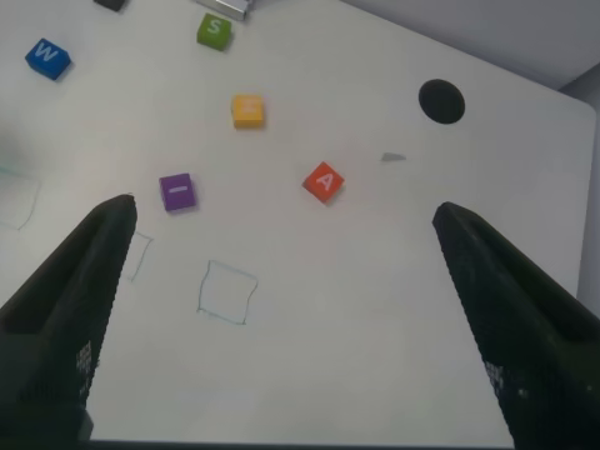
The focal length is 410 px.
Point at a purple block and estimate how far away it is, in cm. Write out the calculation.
Position in the image: (176, 185)
Opposite edges: (174, 175), (181, 208)
Size in pixels = √((181 − 174)² + (208 − 175)²) = 34 px
Actual size ≈ 3.3 cm
Distance from the camera = focal length × actual size ÷ size in pixels = 410 × 3.3 ÷ 34 = 39.8 cm
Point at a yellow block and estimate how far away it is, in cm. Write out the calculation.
Position in the image: (246, 104)
Opposite edges: (248, 95), (248, 128)
Size in pixels = 128 − 95 = 33 px
Actual size ≈ 3.4 cm
Distance from the camera = focal length × actual size ÷ size in pixels = 410 × 3.4 ÷ 33 = 42.2 cm
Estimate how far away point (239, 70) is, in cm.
44.7
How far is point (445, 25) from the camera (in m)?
0.489
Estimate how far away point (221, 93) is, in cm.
43.8
